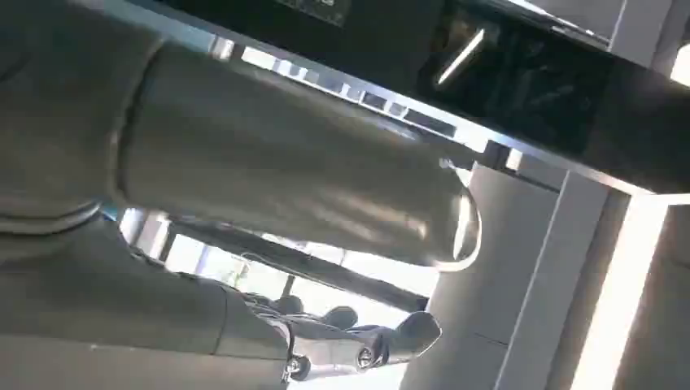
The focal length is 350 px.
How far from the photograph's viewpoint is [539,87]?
42.3 cm

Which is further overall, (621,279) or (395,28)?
(621,279)

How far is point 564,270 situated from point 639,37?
6.721 ft

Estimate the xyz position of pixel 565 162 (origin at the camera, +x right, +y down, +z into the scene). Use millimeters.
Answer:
(272, -44, 434)

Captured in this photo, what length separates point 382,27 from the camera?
414 millimetres

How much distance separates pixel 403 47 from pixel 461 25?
76 millimetres

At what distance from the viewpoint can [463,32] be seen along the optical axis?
1.370 ft

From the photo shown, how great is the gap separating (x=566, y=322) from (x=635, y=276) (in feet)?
3.73

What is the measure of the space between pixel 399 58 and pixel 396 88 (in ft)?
0.12

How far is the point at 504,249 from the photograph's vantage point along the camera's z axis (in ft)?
8.59

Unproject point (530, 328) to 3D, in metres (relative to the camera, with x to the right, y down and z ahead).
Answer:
(1.318, 0.940, 2.492)

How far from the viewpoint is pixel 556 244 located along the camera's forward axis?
8.343ft

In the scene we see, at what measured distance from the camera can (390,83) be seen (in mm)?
418

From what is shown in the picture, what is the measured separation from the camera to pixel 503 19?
41.9 centimetres

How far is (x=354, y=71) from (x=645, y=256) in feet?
5.90

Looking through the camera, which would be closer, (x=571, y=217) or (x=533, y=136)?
(x=533, y=136)

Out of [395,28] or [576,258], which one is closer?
[395,28]

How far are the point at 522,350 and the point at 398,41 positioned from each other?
8.865 ft

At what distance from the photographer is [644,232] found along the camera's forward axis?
5.267ft

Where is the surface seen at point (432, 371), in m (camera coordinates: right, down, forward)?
(0.631, 1.279, 2.561)

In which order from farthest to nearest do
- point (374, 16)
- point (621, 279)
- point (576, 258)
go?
point (576, 258) → point (621, 279) → point (374, 16)

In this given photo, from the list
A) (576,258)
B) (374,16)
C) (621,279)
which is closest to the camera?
(374,16)

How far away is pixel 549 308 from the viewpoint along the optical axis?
2512 mm
